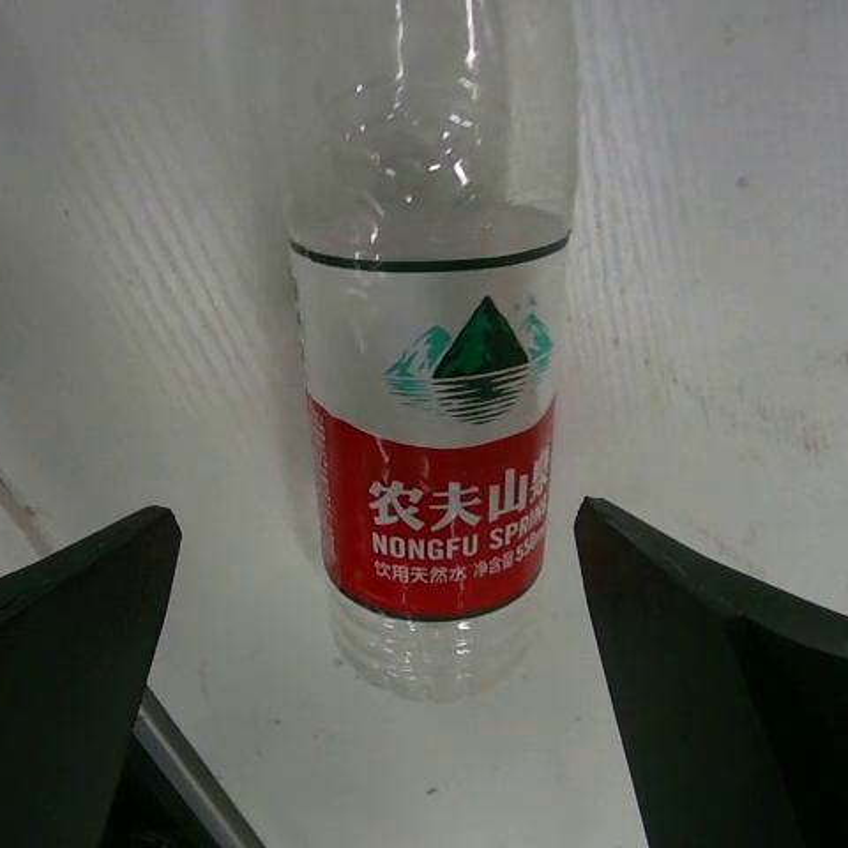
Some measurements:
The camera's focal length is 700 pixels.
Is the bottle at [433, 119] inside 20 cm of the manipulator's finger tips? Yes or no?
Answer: Yes.
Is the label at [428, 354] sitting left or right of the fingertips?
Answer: Right.
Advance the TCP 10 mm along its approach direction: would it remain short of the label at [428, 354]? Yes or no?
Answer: Yes.
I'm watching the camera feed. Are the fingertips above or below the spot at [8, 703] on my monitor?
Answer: Above.
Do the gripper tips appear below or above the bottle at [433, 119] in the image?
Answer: Below.
